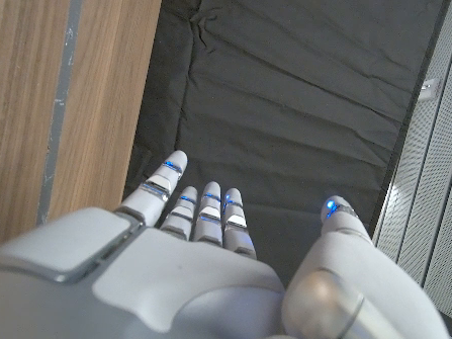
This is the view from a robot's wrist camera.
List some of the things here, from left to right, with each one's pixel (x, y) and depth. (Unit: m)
1. brown wooden panel: [114, 43], 0.307 m
2. black fabric sheet: [291, 105], 0.680 m

